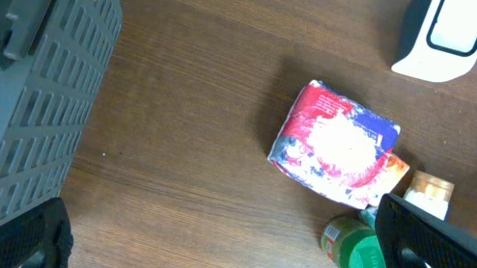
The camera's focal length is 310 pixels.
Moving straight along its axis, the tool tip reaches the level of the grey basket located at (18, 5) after 11.4 cm.
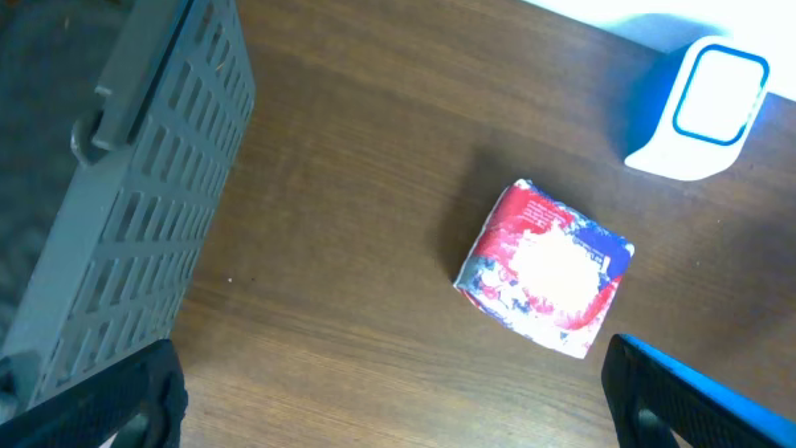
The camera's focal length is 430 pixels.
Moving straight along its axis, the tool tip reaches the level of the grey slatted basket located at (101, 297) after 9.8 cm.
